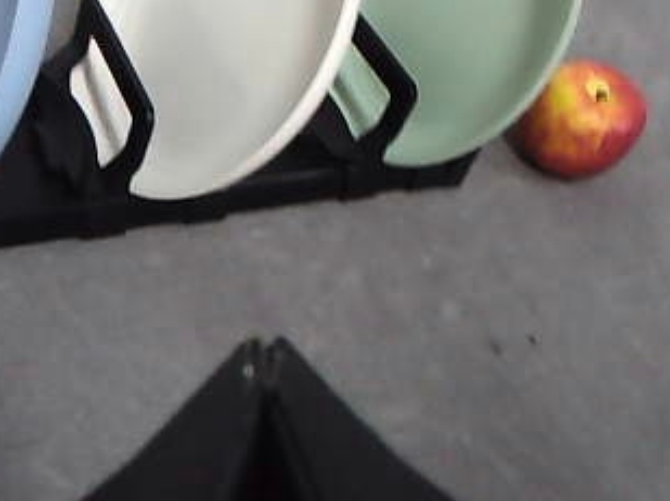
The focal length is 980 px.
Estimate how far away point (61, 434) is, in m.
0.42
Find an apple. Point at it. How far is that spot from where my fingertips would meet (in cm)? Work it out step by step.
Where the fingertips would meet: at (271, 410), depth ≈ 12.3 cm
Apple: at (586, 118), depth ≈ 61.2 cm
Ahead = object depth − fingertip depth = 61.2 − 12.3 = 48.9 cm
Right of the fingertips ≈ 20.0 cm
Down from the fingertips ≈ -6.4 cm
Distance = √(ahead² + right² + down²) = √(48.9² + 20.0² + (-6.4)²) = 53.2 cm
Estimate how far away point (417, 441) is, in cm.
46.4
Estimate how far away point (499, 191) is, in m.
0.62
